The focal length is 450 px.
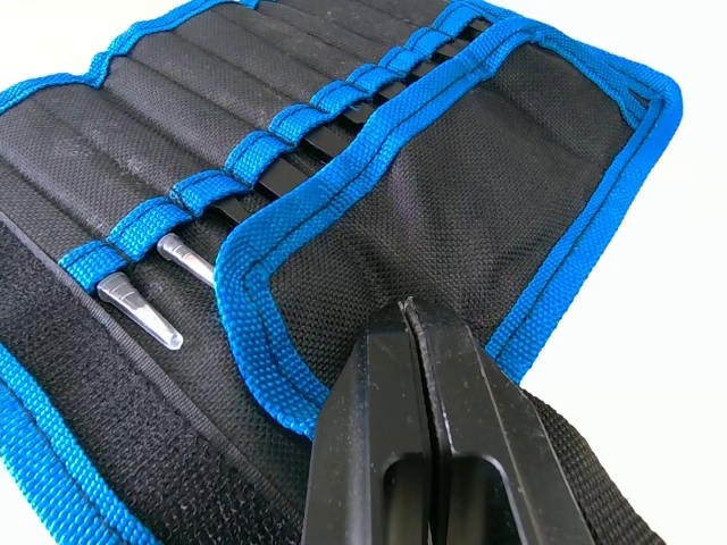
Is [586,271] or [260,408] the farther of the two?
[586,271]

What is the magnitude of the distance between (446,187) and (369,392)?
0.07 m

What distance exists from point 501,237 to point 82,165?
0.11m

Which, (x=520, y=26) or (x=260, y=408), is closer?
(x=260, y=408)

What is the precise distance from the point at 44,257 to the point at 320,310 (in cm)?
6.3

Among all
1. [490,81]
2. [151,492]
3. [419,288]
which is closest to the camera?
[151,492]

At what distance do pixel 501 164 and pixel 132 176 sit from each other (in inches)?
3.77

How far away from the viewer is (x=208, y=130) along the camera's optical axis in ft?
0.40

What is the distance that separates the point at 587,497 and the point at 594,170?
9.2cm

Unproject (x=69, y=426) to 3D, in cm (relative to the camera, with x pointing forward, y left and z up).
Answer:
(8.0, 5.3, -2.8)

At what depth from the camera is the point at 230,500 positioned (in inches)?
2.91

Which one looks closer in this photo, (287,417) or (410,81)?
(287,417)

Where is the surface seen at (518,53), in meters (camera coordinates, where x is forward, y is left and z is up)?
(0.144, -0.050, 0.071)

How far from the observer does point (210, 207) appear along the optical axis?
0.347 ft

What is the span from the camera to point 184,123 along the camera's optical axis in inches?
4.82

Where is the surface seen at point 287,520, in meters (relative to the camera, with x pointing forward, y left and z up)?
(0.073, 0.012, -0.041)

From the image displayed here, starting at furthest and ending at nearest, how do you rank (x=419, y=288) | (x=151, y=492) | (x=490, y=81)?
(x=490, y=81)
(x=419, y=288)
(x=151, y=492)

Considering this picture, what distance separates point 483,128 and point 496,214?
3.0 centimetres

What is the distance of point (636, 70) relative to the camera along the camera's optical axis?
15.0cm

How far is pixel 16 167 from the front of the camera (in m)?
0.11

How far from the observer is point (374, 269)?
3.96 inches

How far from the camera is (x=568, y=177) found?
0.12 meters

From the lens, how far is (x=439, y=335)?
7.3 centimetres
